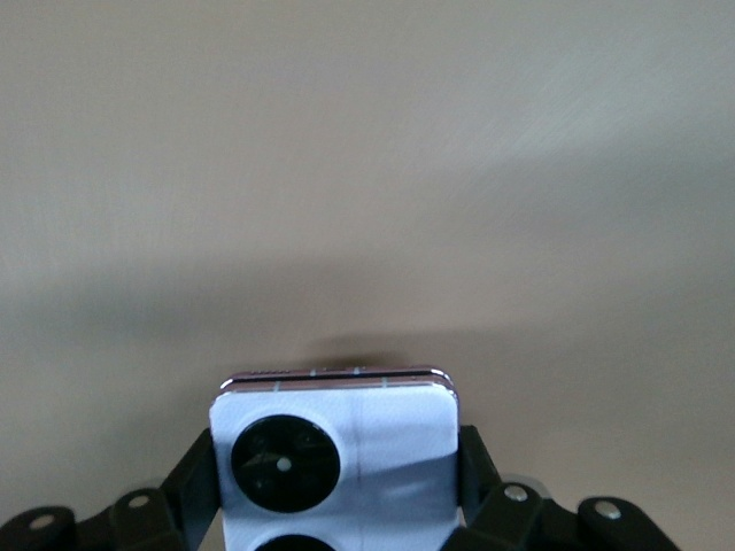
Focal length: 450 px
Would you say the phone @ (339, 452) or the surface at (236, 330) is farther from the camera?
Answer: The farther one is the surface at (236, 330).
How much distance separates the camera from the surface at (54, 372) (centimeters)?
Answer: Roughly 18 centimeters.
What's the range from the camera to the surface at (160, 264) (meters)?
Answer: Maybe 0.18 meters.
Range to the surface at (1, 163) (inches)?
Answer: Around 7 inches.
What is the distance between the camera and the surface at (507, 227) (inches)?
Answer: 7 inches.
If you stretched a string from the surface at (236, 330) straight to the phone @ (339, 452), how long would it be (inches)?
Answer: Close to 3 inches.
